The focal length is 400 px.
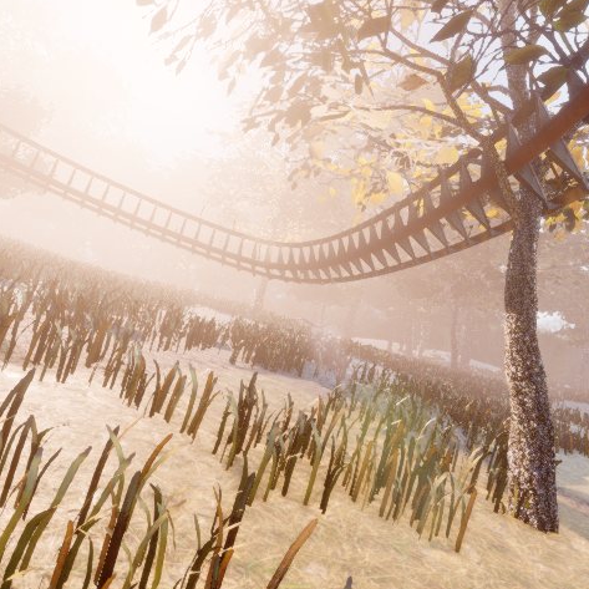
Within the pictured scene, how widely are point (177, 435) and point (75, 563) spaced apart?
3.12 metres

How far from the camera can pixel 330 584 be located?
400 cm

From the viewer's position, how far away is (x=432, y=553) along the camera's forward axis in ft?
17.2

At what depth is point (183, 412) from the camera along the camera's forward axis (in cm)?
744

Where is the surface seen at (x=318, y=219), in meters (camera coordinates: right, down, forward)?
(2.36, -7.55, 39.97)

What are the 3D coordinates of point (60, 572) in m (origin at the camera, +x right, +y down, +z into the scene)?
(-1.62, 1.91, 2.77)

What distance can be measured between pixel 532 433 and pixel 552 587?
290cm

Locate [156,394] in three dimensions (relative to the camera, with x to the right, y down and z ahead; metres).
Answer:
(-2.32, 1.66, 6.69)

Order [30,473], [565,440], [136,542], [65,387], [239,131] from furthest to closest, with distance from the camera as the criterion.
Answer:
1. [239,131]
2. [565,440]
3. [65,387]
4. [136,542]
5. [30,473]

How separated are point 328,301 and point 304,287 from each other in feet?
16.6

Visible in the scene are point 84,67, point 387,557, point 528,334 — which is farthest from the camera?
point 84,67

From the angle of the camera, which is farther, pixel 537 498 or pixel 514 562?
pixel 537 498

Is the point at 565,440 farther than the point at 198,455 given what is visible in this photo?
Yes

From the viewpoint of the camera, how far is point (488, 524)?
680 centimetres

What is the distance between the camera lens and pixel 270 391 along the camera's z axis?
11.0m

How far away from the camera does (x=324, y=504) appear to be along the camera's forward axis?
17.6 ft

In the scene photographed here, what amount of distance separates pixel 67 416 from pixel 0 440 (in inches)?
91.5

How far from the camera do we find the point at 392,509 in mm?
6200

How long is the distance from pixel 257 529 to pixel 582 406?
51.6 metres

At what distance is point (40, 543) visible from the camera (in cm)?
334

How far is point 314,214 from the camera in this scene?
40.7 meters

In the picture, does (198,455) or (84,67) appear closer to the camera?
(198,455)

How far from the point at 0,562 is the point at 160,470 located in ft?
7.57
